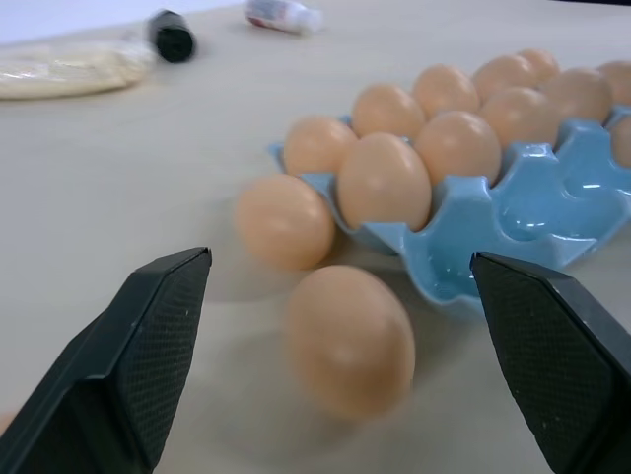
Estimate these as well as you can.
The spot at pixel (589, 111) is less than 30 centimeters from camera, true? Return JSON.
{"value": true}
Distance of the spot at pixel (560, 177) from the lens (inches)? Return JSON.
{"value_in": 6.9}
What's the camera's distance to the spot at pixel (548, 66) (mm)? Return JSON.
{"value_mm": 259}
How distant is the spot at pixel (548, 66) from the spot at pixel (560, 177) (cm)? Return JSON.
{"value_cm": 12.9}
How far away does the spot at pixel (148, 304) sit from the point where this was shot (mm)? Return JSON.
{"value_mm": 67}
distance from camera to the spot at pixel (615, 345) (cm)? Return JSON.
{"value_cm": 6.0}
